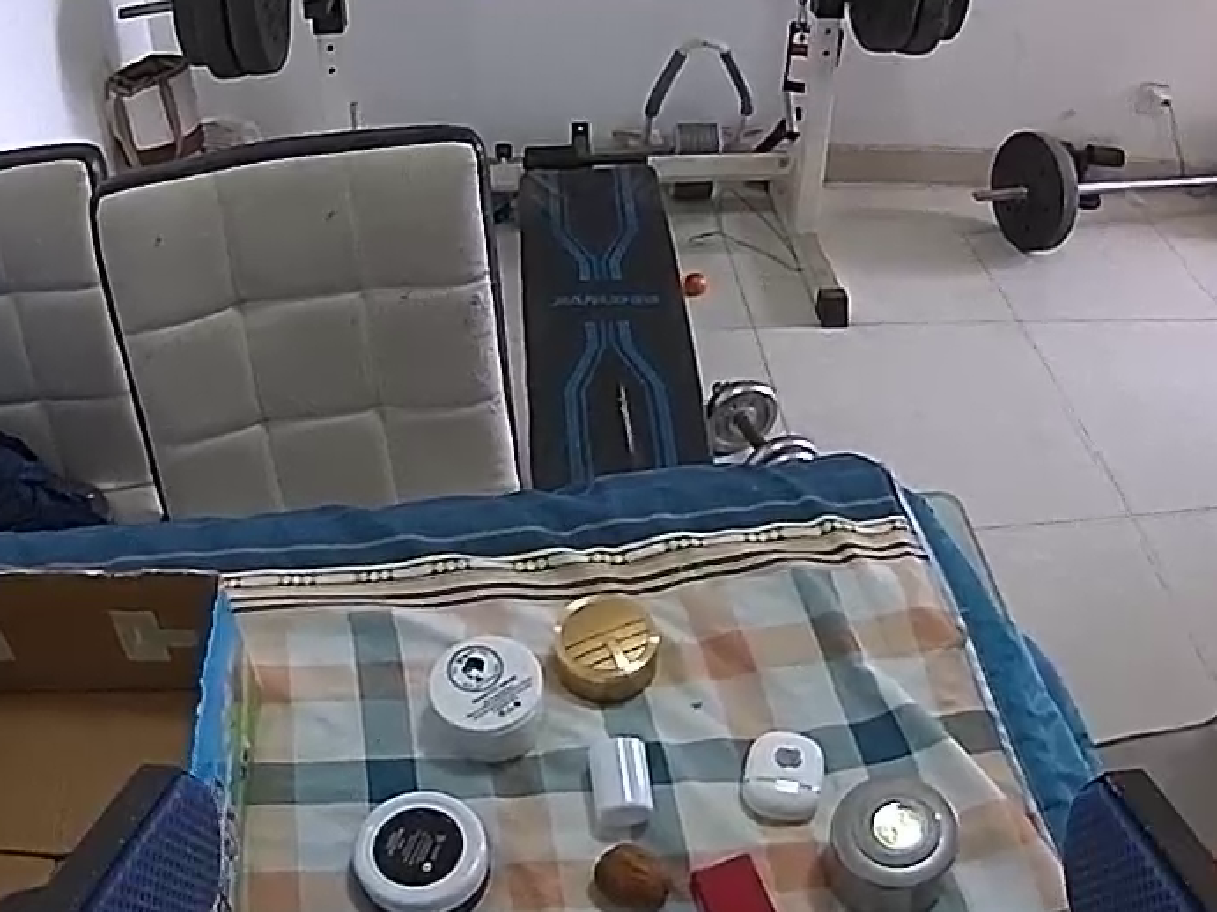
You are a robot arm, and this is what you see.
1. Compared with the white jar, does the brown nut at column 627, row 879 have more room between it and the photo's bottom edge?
no
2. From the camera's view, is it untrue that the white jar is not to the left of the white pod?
yes
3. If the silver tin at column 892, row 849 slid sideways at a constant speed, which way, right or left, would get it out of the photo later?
left
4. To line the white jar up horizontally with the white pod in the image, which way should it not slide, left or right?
left
